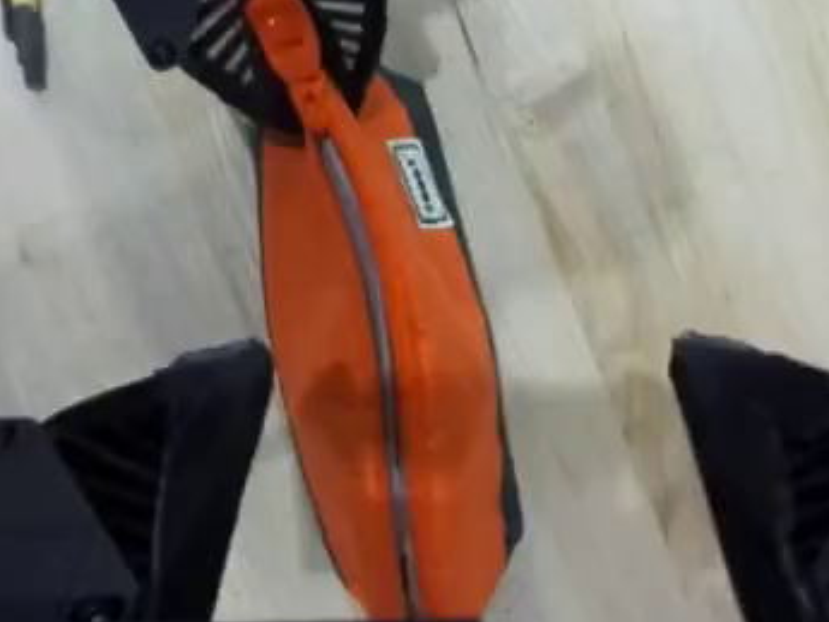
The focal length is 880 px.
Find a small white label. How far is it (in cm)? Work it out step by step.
Location: (433, 214)
Opposite edges: (402, 140), (438, 227)
Span in the image = √((438 - 402)² + (227 - 140)²) = 94 px
Actual span ≈ 3.7 cm
Distance from the camera = focal length · actual span / span in the image = 880 · 3.7 / 94 = 34.6 cm
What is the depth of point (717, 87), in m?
0.39
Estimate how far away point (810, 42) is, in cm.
39.0
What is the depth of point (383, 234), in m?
0.29
